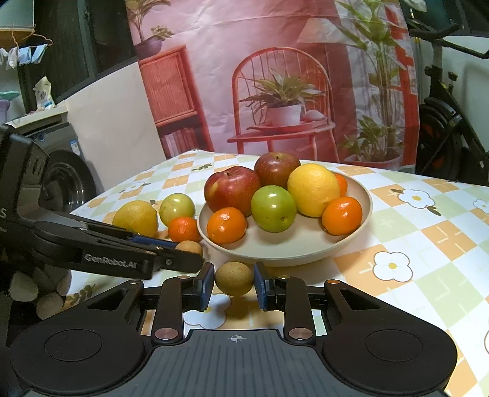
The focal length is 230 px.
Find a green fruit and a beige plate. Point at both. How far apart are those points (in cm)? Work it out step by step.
Green fruit: at (177, 205), depth ≈ 26.5 cm
Beige plate: at (304, 243), depth ≈ 21.1 cm
Gap in the image plane ≈ 14.0 cm
Depth gap = 26.5 − 21.1 = 5.4 cm
Total distance = √(gap in the image plane² + depth gap²) = √(14.0² + 5.4²) = 15.0 cm
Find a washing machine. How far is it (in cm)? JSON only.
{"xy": [68, 183], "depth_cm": 108.0}
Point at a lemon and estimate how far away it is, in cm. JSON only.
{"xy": [313, 185], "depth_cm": 21.5}
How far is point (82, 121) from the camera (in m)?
1.079
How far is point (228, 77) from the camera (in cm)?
76.0
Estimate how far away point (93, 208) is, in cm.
45.1
